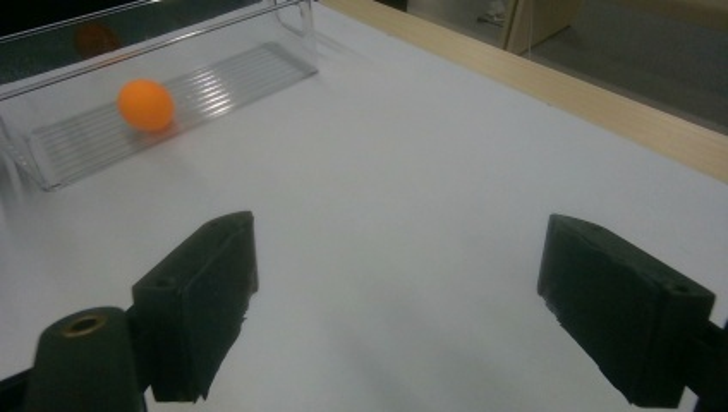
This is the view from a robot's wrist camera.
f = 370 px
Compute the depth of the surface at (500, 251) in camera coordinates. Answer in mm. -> approximately 228 mm
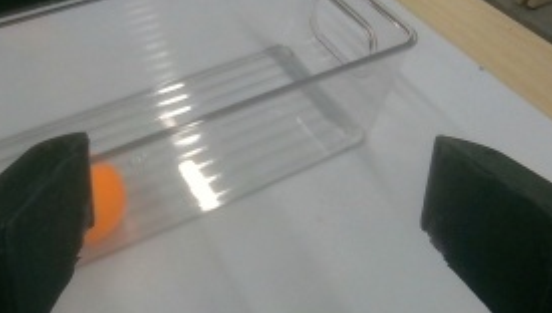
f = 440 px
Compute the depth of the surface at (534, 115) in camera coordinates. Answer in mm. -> approximately 290 mm
